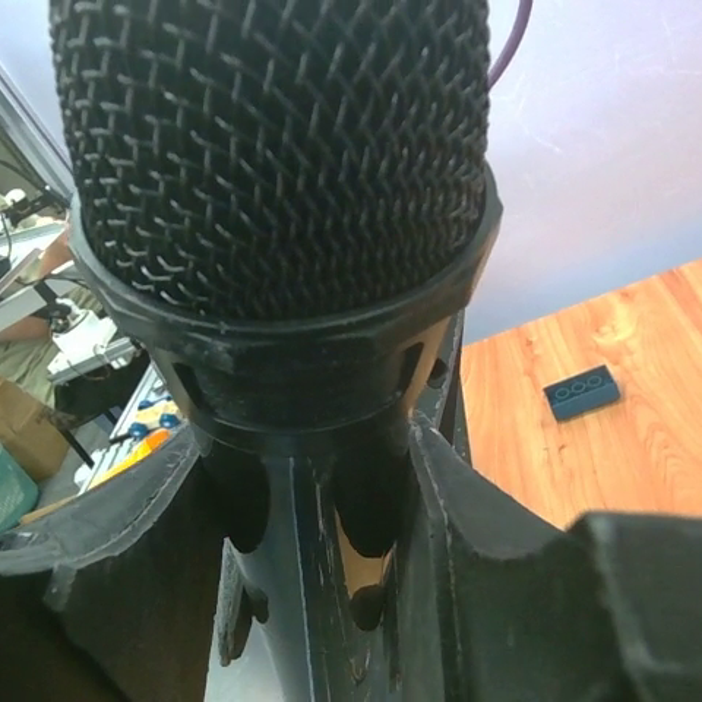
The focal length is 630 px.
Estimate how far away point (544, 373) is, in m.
0.680
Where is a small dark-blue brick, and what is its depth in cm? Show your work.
Position in the image: (581, 392)
Edges: (550, 406), (616, 381)
Apparent size = sqrt((616 - 550)^2 + (406 - 381)^2) = 71 px
Real size: about 6.4 cm
Depth = focal length * real size / apparent size = 630 * 6.4 / 71 = 56.8 cm
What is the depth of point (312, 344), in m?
0.086
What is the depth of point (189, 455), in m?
0.110
